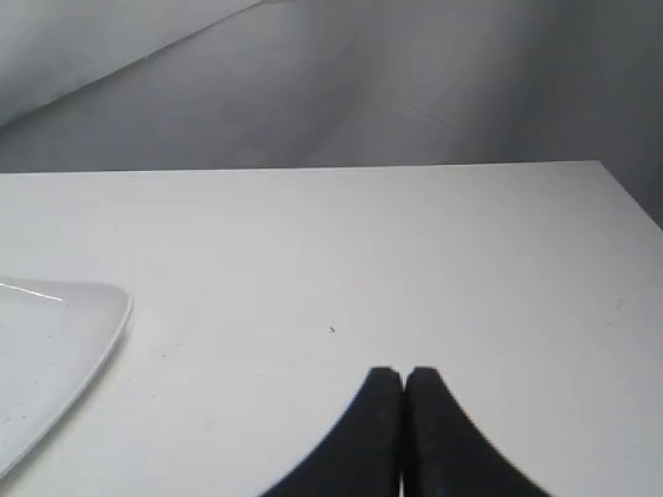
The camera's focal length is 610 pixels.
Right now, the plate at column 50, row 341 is 37.4 centimeters from the gripper tips.
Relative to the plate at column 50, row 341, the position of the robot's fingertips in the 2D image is lower.
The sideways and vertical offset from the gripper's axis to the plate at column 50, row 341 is 22.9 centimeters to the left and 11.4 centimeters down.
